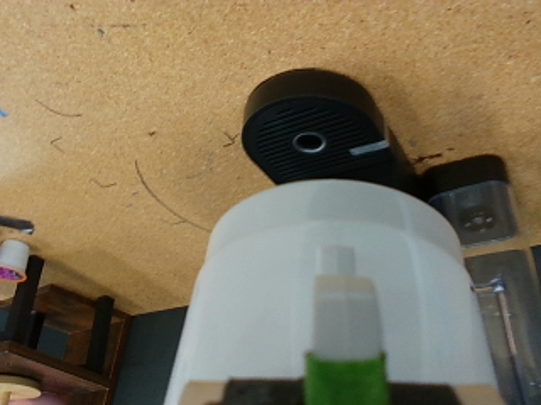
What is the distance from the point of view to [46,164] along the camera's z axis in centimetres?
54.9

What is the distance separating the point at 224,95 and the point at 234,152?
80mm

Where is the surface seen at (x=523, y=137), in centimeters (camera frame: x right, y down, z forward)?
(21.8, -5.7, 46.5)

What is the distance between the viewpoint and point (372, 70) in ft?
1.34

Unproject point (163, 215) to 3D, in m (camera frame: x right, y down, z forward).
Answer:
(-0.141, 0.016, 0.625)

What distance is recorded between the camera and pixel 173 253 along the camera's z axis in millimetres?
717

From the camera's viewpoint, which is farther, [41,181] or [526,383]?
[41,181]

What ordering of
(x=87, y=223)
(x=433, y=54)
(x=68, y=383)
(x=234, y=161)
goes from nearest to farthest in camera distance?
(x=433, y=54) → (x=234, y=161) → (x=87, y=223) → (x=68, y=383)

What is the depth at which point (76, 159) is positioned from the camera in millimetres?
538

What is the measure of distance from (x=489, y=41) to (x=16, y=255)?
633mm

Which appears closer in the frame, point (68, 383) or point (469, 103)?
point (469, 103)

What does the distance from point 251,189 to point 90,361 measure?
43.4 cm

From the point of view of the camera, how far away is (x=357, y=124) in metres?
0.42

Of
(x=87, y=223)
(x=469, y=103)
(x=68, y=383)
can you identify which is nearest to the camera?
(x=469, y=103)

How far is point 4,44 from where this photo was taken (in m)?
0.41

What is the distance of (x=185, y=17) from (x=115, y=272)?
0.50 meters

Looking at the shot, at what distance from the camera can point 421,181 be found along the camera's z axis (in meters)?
0.52

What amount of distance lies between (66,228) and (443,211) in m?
0.47

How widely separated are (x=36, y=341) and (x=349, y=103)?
30.47 inches

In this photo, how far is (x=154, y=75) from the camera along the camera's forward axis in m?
0.43

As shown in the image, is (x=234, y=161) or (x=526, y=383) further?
(x=234, y=161)

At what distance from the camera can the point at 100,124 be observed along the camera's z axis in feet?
1.59

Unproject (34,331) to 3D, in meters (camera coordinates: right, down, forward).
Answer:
(-0.430, 0.229, 0.916)
